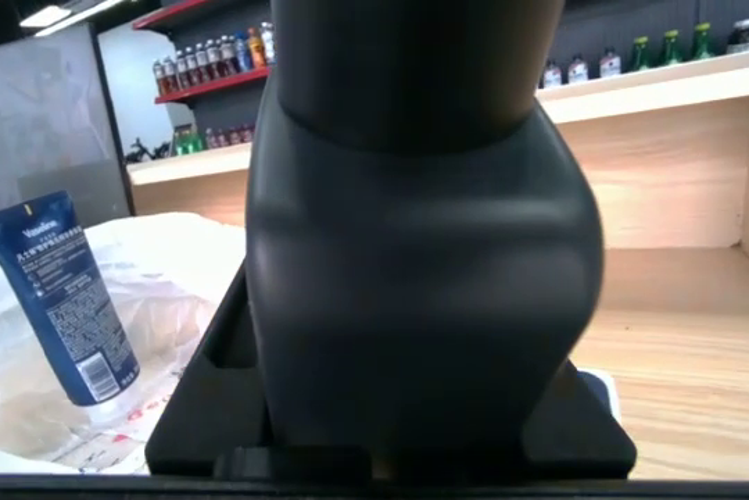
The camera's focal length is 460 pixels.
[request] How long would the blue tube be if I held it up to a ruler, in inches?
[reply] 6 inches, roughly.
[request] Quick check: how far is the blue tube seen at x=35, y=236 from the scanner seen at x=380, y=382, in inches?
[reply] I get 14 inches.
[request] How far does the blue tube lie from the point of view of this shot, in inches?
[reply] 13 inches or so.
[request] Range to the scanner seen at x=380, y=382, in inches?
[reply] Estimated at 2 inches.
